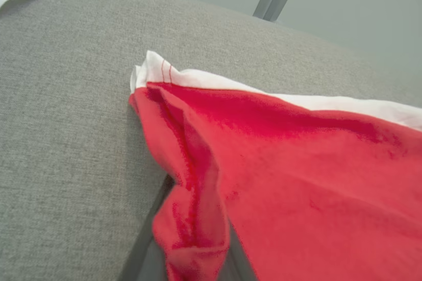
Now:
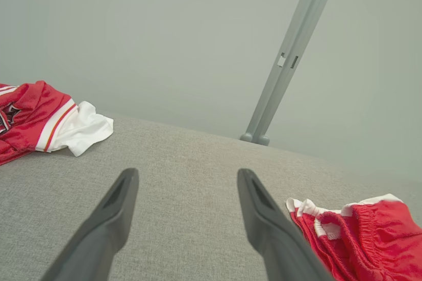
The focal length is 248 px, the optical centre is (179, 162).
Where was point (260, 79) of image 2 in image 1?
out of view
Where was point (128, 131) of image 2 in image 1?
out of view
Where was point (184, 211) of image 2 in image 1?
hidden
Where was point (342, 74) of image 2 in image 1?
out of view
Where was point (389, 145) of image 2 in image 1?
[420, 43]
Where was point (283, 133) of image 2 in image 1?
[300, 19]
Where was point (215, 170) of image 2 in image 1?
[224, 53]
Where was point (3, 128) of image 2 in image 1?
out of view
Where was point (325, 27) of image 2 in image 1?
out of view
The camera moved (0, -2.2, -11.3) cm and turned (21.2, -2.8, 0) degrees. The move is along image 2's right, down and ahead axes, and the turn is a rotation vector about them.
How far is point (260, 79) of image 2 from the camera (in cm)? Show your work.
Same point in image 1: out of view, so can't triangulate
Estimated depth ≈ 69.1 cm
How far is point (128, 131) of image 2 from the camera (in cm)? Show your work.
Same point in image 1: out of view, so can't triangulate
Estimated depth ≈ 39.4 cm
